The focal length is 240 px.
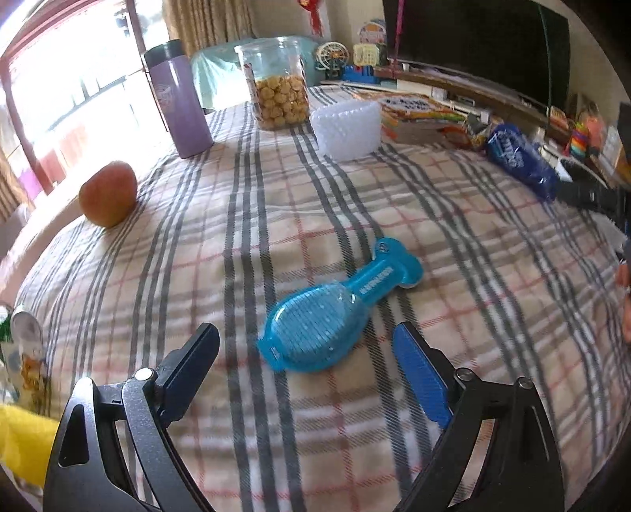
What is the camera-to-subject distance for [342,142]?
226 mm

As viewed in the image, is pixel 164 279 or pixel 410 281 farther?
pixel 164 279

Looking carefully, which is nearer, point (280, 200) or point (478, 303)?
point (478, 303)

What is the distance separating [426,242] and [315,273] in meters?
0.082

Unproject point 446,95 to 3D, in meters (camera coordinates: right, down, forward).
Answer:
(0.836, -0.963, 1.000)

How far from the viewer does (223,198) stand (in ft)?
0.715

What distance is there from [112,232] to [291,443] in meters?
0.297

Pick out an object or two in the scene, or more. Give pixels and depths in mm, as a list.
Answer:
- white textured cup [347, 128]: 215 mm
- blue plastic blister package [335, 313]: 123 mm
- plaid tablecloth [276, 433]: 98 mm
- apple [109, 193]: 221 mm
- purple flask [180, 99]: 262 mm

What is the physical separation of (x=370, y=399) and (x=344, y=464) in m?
0.037

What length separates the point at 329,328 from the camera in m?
0.118

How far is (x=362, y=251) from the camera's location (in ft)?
0.509

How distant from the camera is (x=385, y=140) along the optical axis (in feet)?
0.885

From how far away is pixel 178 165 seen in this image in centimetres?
31.5

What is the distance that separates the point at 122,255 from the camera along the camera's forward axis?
0.194 metres

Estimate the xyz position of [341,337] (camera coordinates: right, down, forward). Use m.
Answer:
(0.019, 0.039, 0.116)

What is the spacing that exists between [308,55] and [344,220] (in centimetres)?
187.2

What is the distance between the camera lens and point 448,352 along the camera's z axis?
0.359 ft

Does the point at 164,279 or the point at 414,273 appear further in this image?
the point at 164,279
